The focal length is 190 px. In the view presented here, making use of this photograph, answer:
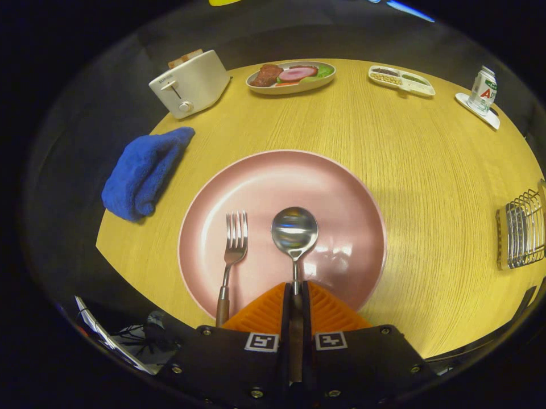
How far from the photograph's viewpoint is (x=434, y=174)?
0.153 m

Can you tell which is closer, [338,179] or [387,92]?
[338,179]

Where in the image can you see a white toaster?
[190,84]

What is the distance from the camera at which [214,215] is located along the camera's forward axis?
19.0 centimetres

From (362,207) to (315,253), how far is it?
0.060 m

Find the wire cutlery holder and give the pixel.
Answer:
[526, 230]

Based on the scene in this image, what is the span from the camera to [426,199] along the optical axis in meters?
0.144

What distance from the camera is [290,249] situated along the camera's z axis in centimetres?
14.9

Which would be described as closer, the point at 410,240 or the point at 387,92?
the point at 410,240

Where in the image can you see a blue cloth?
[143, 173]

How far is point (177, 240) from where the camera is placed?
19.9 cm

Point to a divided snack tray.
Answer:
(401,80)

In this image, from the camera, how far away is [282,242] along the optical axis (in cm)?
15.2

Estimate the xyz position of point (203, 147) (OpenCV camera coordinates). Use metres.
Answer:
(-0.111, -0.102, 0.266)

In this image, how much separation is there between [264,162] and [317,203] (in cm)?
7.1

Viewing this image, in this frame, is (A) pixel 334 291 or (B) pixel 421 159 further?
(B) pixel 421 159

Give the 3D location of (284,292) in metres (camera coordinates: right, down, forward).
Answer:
(0.007, 0.073, 0.120)

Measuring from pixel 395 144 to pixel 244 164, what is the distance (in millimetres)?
185

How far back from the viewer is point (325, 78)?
25.5 cm

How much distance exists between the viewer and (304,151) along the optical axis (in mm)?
165

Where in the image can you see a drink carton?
(482, 90)

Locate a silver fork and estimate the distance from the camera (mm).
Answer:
(233, 255), 163 mm

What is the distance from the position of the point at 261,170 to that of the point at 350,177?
9.0 cm
